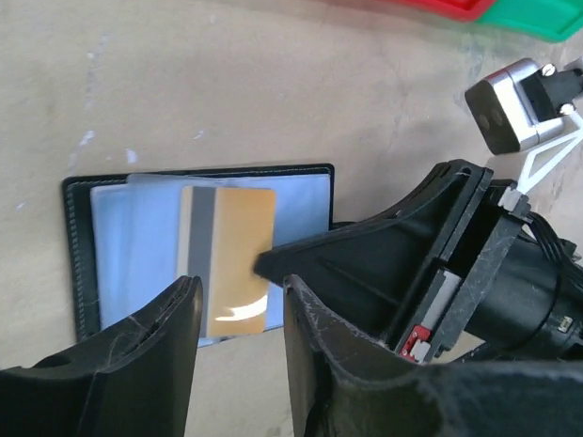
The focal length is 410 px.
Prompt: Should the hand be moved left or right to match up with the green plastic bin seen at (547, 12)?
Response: Right.

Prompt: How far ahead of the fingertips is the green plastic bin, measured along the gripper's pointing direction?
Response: 21.9cm.

